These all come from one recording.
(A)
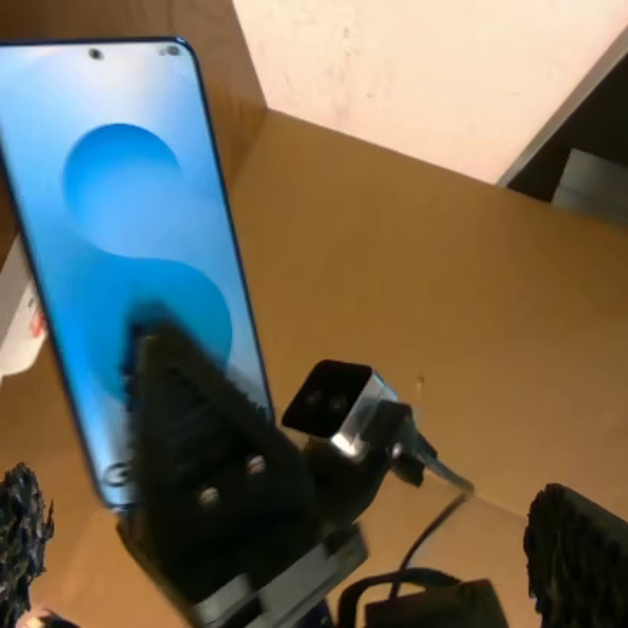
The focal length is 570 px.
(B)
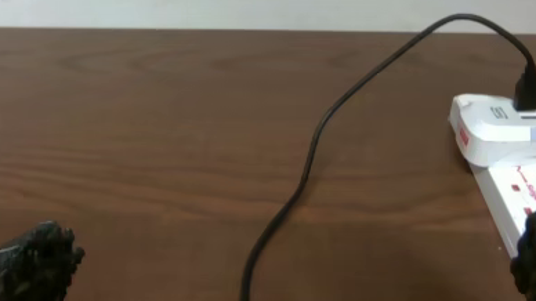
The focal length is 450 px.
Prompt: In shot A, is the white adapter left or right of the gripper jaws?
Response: left

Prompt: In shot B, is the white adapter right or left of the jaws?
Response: right

